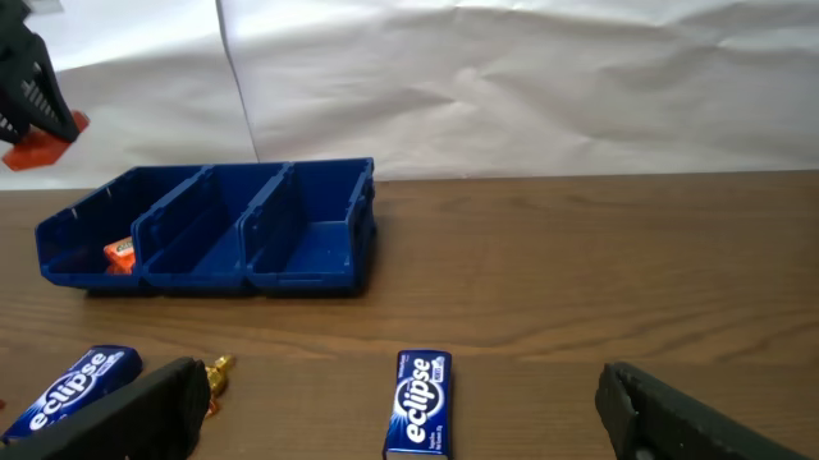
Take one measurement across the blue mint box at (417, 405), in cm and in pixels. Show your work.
True size ≈ 3.4 cm
Edge pixels: (393, 405), (451, 405)
Size in pixels = 451 − 393 = 58 px
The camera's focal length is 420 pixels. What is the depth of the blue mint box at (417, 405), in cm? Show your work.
Distance from the camera = focal length × true size / size in pixels = 420 × 3.4 / 58 = 24.6 cm
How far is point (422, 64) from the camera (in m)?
0.50
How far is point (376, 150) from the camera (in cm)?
56.6
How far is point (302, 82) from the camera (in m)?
0.53
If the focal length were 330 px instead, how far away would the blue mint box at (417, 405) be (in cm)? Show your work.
Distance from the camera = focal length × true size / size in pixels = 330 × 3.4 / 58 = 19.3 cm
